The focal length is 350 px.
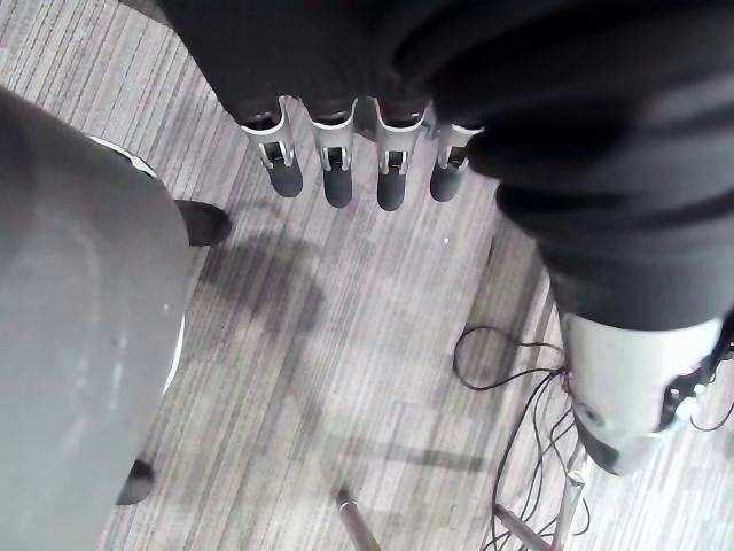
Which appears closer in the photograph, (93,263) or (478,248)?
(93,263)

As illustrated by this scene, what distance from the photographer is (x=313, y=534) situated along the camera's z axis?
683 millimetres

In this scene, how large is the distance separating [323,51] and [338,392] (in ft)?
2.21

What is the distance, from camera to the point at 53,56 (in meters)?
0.49

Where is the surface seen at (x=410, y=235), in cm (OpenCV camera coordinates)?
(6.6, -10.4, 72.1)

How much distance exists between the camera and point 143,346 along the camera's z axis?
6.02 inches

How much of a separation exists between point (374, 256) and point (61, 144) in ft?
1.91

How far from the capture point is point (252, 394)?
0.63 m

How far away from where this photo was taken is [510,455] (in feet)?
2.81

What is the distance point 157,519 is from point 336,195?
0.68 meters

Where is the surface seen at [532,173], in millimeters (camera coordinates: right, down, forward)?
(27, -20, 61)

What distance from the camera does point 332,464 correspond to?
690 millimetres

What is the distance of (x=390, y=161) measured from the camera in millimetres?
153

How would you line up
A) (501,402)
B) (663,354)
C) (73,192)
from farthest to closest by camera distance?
(501,402) → (73,192) → (663,354)

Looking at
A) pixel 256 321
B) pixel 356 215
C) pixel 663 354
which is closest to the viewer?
pixel 663 354

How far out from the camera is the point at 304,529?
0.68m

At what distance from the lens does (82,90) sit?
1.674 feet

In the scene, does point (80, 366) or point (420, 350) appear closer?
point (80, 366)

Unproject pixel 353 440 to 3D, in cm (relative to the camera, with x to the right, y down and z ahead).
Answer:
(-4.9, 31.0, 70.4)

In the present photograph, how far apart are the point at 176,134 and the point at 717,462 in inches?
73.13

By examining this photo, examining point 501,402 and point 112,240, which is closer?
point 112,240

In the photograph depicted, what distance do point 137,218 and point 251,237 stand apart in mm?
477

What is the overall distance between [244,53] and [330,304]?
1.990 ft
